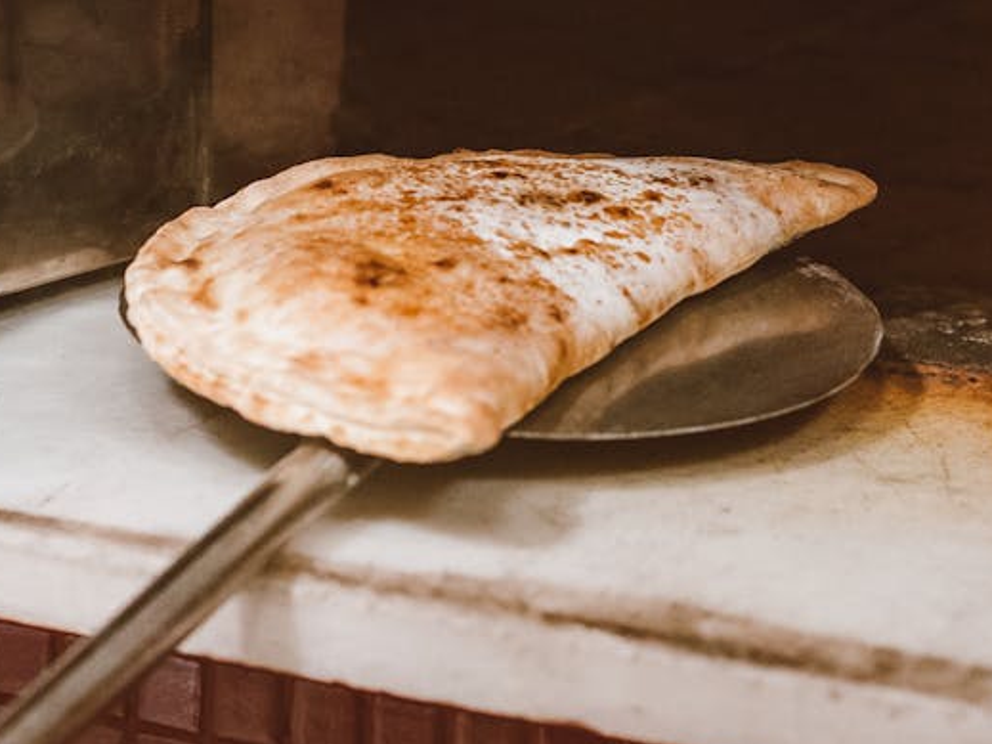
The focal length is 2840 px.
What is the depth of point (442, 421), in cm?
82.2
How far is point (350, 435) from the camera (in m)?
0.83
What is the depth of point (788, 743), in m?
0.79
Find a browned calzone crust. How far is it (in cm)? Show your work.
Position in the image: (448, 280)
Edge pixels: (144, 337), (872, 190)
Size in pixels = √((872 - 144)² + (337 - 190)²) = 743 px
Actual size ≈ 24.0 cm
Depth = focal length · actual size / size in pixels = 2840 · 24.0 / 743 = 91.7 cm
